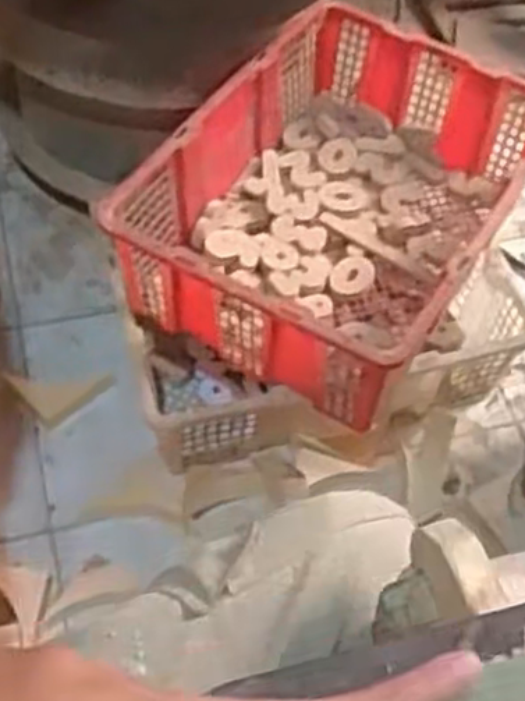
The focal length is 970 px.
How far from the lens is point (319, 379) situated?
975mm

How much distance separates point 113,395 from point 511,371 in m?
0.521

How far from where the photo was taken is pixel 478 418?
1.267 meters

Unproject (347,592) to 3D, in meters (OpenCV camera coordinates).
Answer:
(0.042, 0.118, 0.477)

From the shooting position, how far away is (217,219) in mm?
1170

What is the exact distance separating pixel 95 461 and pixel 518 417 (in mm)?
552

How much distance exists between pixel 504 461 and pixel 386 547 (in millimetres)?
772

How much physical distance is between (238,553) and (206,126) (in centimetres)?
70.0

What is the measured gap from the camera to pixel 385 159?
1264 mm

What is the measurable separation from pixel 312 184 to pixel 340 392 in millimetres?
336

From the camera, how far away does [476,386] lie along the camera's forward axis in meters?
1.253

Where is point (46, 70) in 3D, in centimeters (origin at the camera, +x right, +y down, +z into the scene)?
(-27.2, -35.4, 121.3)

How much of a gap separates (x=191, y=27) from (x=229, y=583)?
847 millimetres

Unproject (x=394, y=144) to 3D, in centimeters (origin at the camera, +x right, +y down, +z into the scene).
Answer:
(17.5, -27.3, 125.7)

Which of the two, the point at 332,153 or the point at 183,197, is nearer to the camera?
the point at 183,197

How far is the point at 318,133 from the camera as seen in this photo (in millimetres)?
1258

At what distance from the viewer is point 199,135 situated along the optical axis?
108.6 centimetres

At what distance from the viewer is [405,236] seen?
46.20 inches

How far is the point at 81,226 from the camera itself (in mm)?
1444
